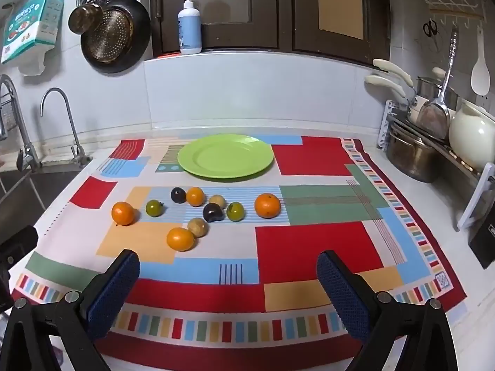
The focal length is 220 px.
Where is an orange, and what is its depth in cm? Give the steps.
Pixel: (266, 204)
Opposite edges: (254, 205), (280, 205)
Size in pixels = 280 - 254 = 26 px
Actual size ~ 4.0 cm
Distance = focal length * actual size / size in pixels = 220 * 4.0 / 26 = 33.8 cm
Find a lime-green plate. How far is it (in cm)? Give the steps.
Pixel: (220, 155)
Opposite edges: (177, 156), (273, 156)
Size in pixels = 273 - 177 = 96 px
Actual size ~ 21.6 cm
Distance = focal length * actual size / size in pixels = 220 * 21.6 / 96 = 49.5 cm
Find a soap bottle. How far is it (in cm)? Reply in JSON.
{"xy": [188, 18], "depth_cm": 41.3}
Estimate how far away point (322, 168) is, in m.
0.460
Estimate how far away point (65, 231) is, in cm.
30.4
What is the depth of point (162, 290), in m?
0.231
